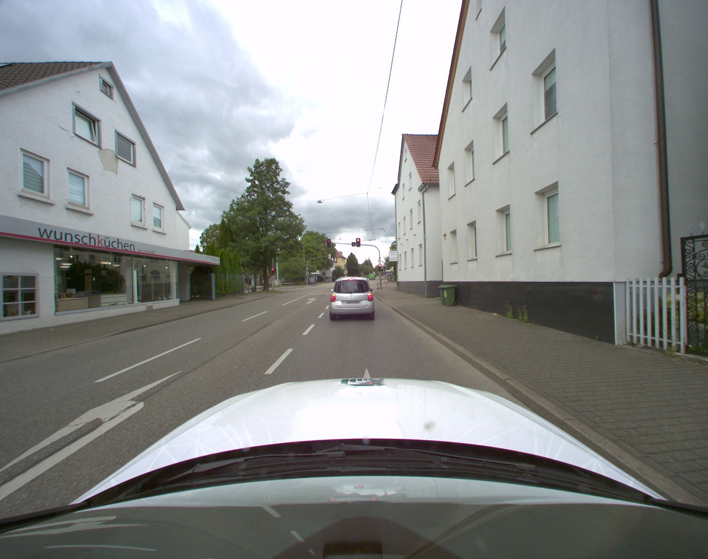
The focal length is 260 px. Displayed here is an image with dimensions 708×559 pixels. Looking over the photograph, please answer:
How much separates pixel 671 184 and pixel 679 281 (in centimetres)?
222

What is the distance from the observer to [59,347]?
278 inches

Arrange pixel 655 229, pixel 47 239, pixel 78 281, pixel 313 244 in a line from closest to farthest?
1. pixel 655 229
2. pixel 47 239
3. pixel 78 281
4. pixel 313 244

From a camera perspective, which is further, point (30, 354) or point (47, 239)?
point (47, 239)

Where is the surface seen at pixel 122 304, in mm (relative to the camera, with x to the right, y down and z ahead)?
(-11572, 1262, 12944)

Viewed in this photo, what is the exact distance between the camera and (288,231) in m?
33.8

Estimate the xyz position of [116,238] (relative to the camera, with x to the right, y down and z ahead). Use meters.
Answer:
(-10.77, -1.74, 11.77)

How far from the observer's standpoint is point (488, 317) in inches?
333

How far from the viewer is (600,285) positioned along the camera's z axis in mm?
5178

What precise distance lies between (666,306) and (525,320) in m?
2.93

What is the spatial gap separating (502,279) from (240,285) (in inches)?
997

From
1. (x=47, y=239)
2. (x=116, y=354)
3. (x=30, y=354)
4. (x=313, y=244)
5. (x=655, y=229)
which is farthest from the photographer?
(x=313, y=244)

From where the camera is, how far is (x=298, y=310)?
42.3 ft

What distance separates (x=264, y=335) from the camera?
278 inches

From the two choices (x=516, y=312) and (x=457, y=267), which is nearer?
(x=516, y=312)

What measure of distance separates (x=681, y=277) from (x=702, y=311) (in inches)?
22.8

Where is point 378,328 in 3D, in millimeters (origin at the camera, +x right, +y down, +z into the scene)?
(590, 1485, 7932)

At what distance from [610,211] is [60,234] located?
52.8 feet

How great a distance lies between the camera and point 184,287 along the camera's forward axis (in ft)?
69.0

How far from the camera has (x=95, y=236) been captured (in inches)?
426

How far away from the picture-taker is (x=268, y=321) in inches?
380

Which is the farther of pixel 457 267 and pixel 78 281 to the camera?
pixel 78 281

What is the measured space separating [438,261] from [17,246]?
59.2 feet
